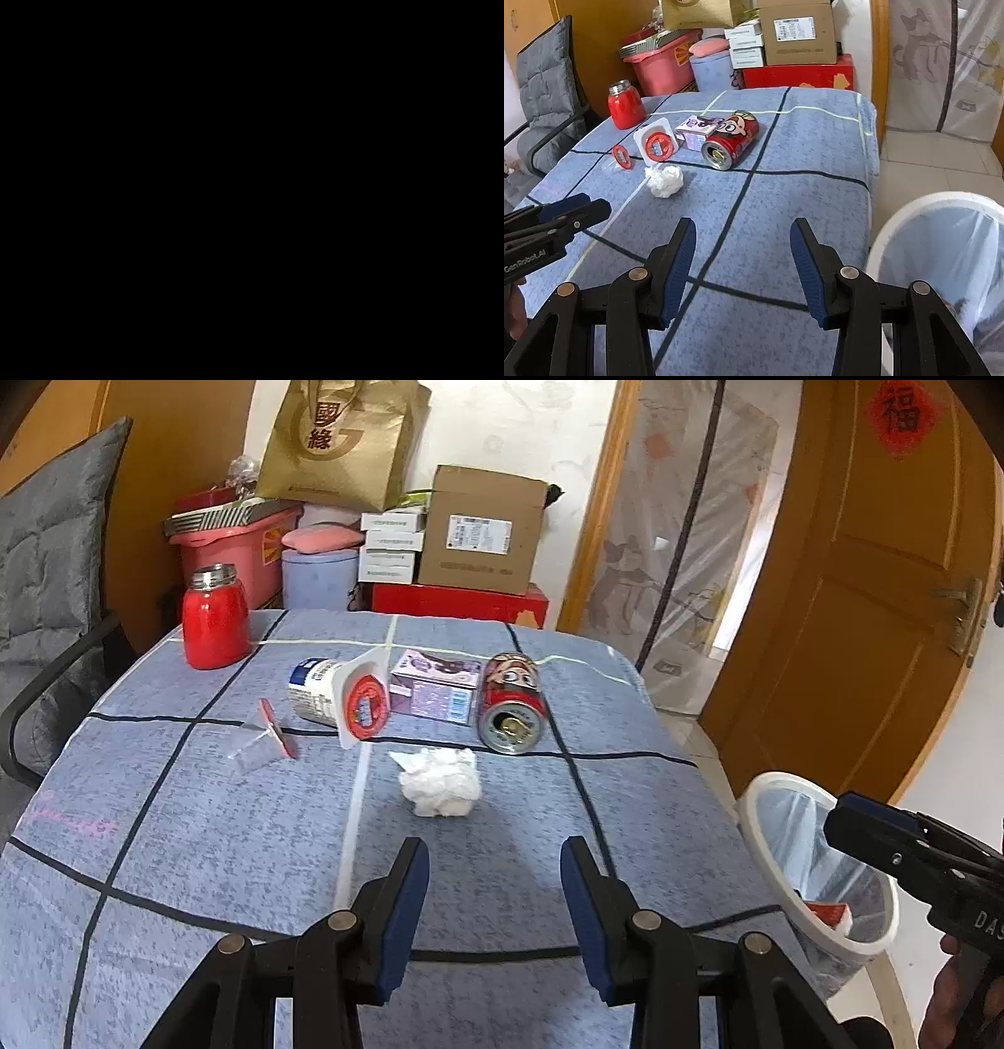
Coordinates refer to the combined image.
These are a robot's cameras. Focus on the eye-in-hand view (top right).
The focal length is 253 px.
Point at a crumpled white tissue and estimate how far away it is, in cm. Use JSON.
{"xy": [665, 181], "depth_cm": 29.9}
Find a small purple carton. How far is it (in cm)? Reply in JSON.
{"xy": [698, 131], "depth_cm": 37.6}
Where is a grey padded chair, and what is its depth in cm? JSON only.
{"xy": [546, 83], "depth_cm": 56.9}
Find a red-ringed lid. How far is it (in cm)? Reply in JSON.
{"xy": [657, 146], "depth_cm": 38.3}
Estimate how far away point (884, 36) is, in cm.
73.1
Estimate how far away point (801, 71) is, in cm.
79.3
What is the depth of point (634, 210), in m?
0.308
